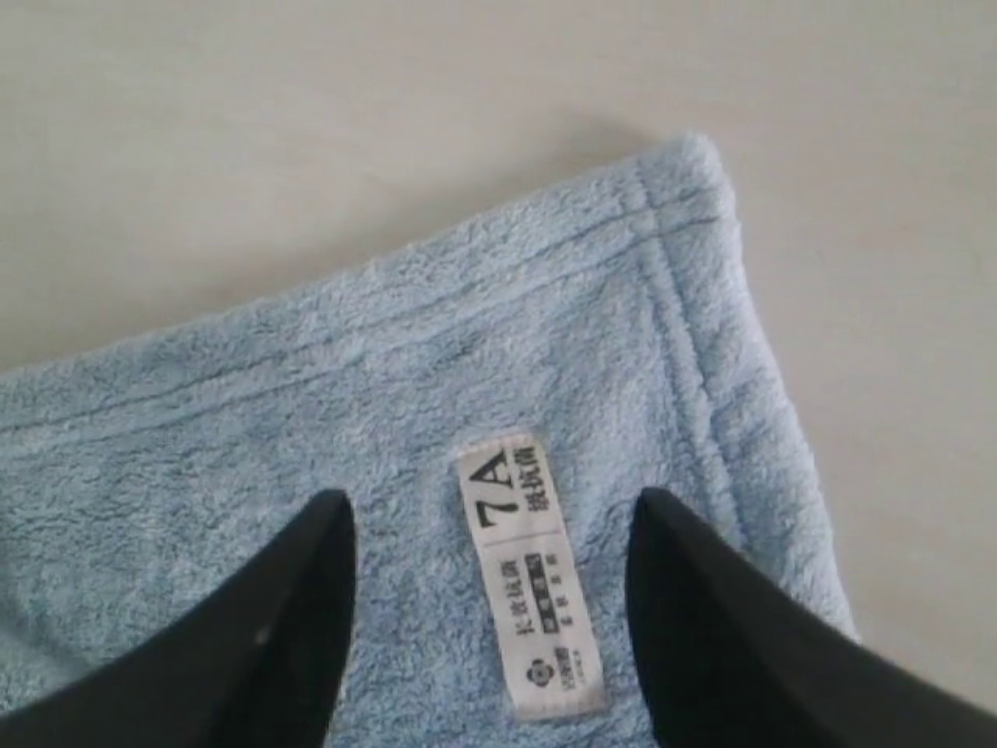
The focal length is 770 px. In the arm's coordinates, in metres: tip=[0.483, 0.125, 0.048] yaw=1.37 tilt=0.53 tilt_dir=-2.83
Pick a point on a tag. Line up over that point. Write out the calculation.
Tag: at (533, 569)
Going straight down, the gripper lands at: (544, 515)
Offset right in the picture ≈ -0.002 m
Offset up in the picture ≈ -0.012 m
Picture right, in the arm's axes = (cos(yaw), sin(yaw)) = (cos(1.37), sin(1.37)) = (0.199, 0.980)
Picture up, in the arm's axes = (-sin(yaw), cos(yaw)) = (-0.980, 0.199)
Move = offset right · picture right + offset up · picture up = -0.002 · (0.199, 0.980) + (-0.012) · (-0.980, 0.199) = (0.011, -0.004) m
Target = tip + move = (0.483, 0.125) + (0.011, -0.004) = (0.494, 0.121) m
Distance to move = √(0.011² + (-0.004)²) = 0.012 m
Lined up before the move (within 0.02 m)? 0.012 < 0.02, so yes
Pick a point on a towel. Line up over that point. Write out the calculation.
Towel: at (313, 405)
Going straight down, the gripper lands at: (544, 515)
Offset right in the picture ≈ -0.053 m
Offset up in the picture ≈ 0.022 m
Picture right, in the arm's axes = (cos(yaw), sin(yaw)) = (cos(1.37), sin(1.37)) = (0.199, 0.980)
Picture up, in the arm's axes = (-sin(yaw), cos(yaw)) = (-0.980, 0.199)
Move = offset right · picture right + offset up · picture up = -0.053 · (0.199, 0.980) + 0.022 · (-0.980, 0.199) = (-0.032, -0.048) m
Target = tip + move = (0.483, 0.125) + (-0.032, -0.048) = (0.451, 0.077) m
Distance to move = √((-0.032)² + (-0.048)²) = 0.058 m
Lined up before the move (within 0.02 m)? 0.058 ≥ 0.02, so no
